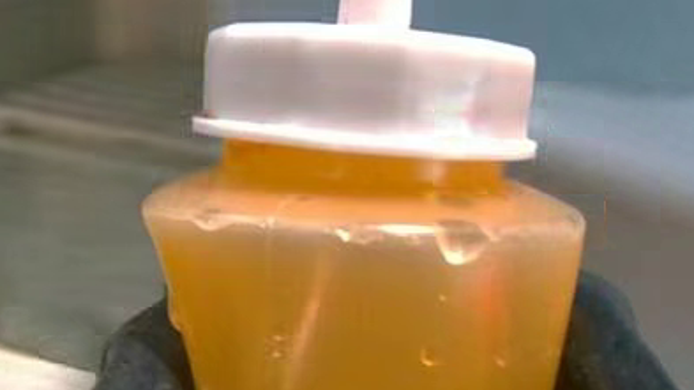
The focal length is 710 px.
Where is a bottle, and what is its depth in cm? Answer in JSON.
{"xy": [369, 288], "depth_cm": 6.0}
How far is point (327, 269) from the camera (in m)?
0.061
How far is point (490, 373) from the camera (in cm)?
6.5
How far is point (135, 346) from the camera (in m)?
0.072
